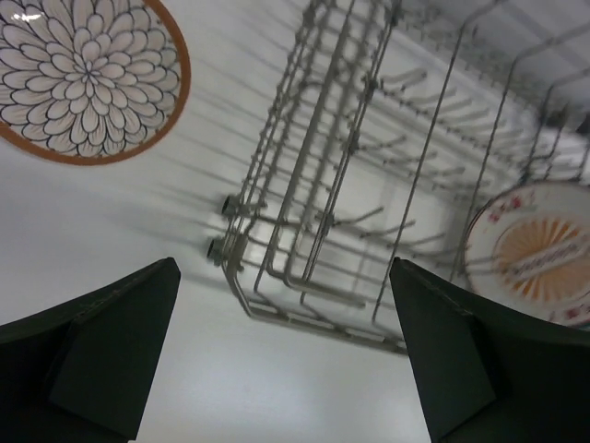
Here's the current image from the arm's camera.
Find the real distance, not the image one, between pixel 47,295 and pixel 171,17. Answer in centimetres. 31.9 centimetres
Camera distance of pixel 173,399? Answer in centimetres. 41.5 centimetres
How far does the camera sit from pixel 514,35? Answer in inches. 20.4 inches
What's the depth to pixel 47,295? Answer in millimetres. 370 millimetres
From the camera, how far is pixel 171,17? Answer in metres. 0.379 metres
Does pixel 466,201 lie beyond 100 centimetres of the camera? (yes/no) No
